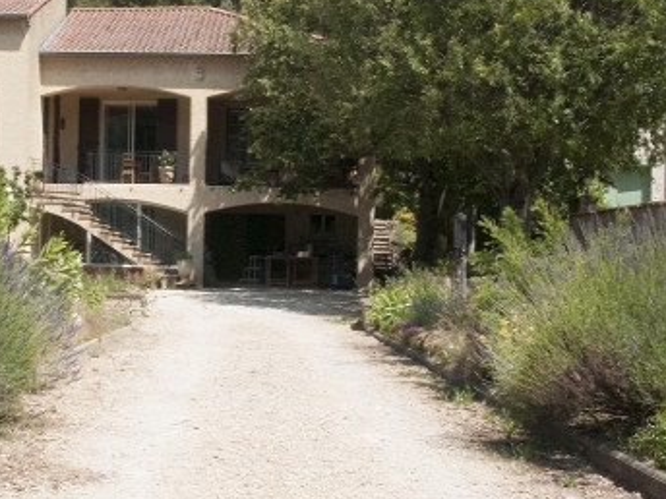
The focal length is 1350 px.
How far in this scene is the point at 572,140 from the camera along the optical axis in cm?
2338

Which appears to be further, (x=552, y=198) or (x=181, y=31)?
(x=181, y=31)

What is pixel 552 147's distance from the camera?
78.0 ft

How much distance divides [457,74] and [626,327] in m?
13.6

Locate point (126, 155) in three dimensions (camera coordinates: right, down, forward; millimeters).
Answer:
(-5923, -2705, 38561)

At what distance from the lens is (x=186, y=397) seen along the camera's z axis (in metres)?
13.9

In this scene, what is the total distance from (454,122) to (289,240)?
17.0m

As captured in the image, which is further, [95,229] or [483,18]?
[95,229]

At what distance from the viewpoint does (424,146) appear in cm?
2516

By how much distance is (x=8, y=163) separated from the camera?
121 ft

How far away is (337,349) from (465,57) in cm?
581

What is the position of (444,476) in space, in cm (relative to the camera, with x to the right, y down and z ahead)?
(77, 161, 972)

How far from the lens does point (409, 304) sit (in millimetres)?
22554

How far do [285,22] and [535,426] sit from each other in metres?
23.4

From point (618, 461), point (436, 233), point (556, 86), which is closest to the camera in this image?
point (618, 461)

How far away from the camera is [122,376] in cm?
1571

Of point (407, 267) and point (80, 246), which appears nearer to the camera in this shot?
point (407, 267)

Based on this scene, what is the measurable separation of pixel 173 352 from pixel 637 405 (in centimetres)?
949

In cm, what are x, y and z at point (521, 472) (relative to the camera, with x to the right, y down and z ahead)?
(135, 162, 1004)

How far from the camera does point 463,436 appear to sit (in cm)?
1174

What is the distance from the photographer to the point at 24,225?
34885 millimetres

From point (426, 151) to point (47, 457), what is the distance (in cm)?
1624

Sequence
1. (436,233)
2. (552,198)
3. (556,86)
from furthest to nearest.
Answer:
(436,233) → (552,198) → (556,86)
